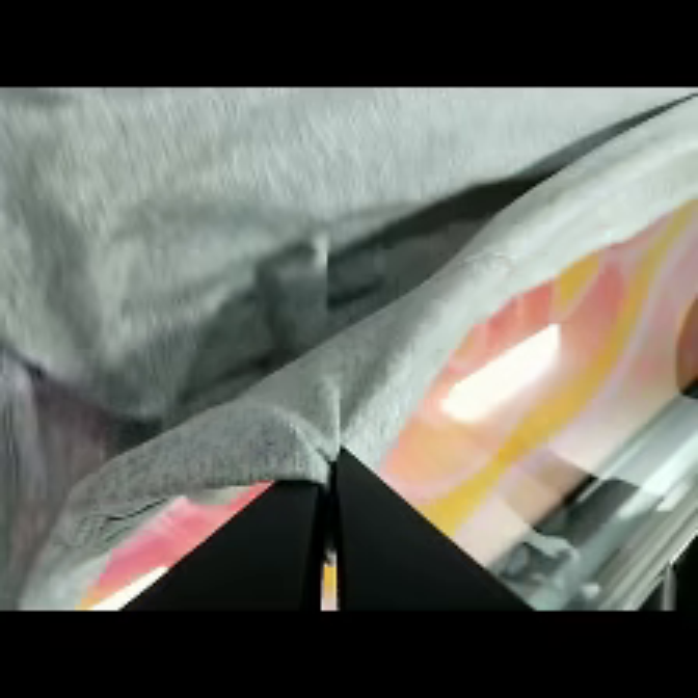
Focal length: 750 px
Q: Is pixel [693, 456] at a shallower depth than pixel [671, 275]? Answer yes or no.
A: No.
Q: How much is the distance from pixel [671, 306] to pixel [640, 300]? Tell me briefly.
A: Around 2.5 inches, point to point.
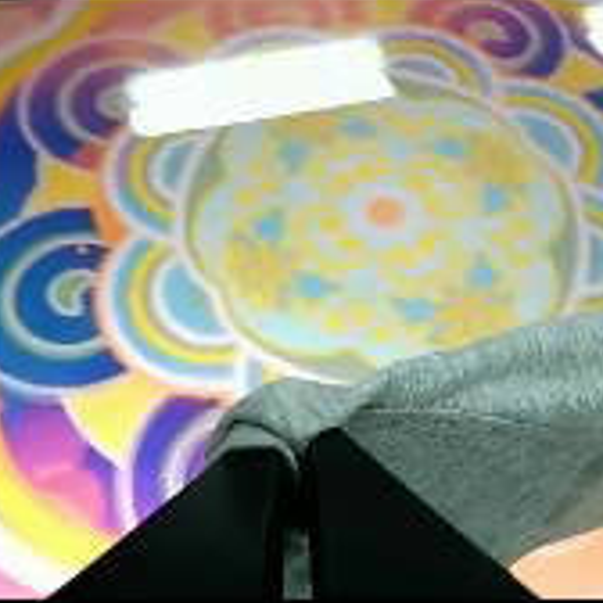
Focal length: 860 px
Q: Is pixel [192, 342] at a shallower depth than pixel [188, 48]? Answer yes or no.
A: Yes.
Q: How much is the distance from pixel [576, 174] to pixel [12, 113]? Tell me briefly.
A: Around 22.5 inches, point to point.
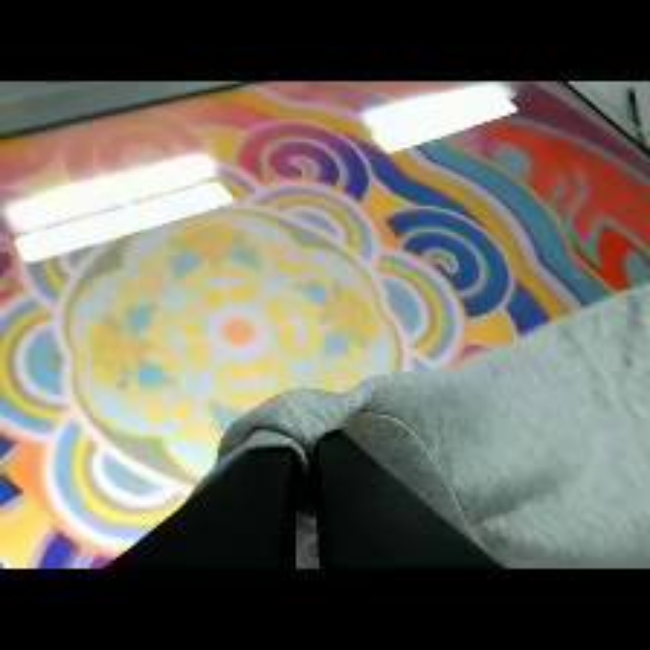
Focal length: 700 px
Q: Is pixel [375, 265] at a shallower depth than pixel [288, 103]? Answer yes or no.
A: Yes.
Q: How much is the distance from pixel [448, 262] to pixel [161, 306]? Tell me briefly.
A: Around 14.8 inches, point to point.
